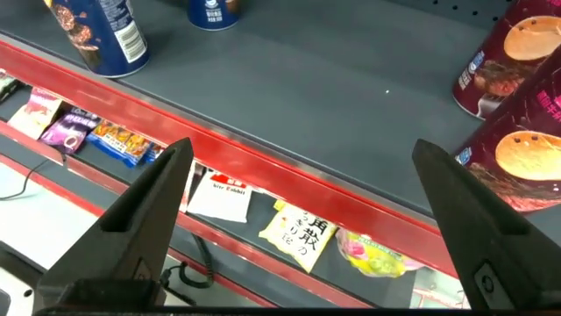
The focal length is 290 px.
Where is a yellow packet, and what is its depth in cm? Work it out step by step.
Position in the image: (302, 234)
Edge pixels: (273, 218), (323, 249)
Span in the image = √((323 - 273)² + (249 - 218)²) = 59 px
True span ≈ 12.1 cm
Depth = focal length · true span / span in the image = 290 · 12.1 / 59 = 59.5 cm
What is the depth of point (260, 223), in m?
0.643
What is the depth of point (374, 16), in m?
0.381
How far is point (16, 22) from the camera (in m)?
0.344
